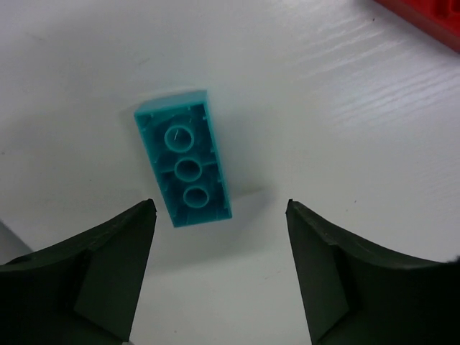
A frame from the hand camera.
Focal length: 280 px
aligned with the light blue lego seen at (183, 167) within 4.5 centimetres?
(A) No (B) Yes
B

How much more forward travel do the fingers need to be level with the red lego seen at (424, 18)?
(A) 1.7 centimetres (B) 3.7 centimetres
B

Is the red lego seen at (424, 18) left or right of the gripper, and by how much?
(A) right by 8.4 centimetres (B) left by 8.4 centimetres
A

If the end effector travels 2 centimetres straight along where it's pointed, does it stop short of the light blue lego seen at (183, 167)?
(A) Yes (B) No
B

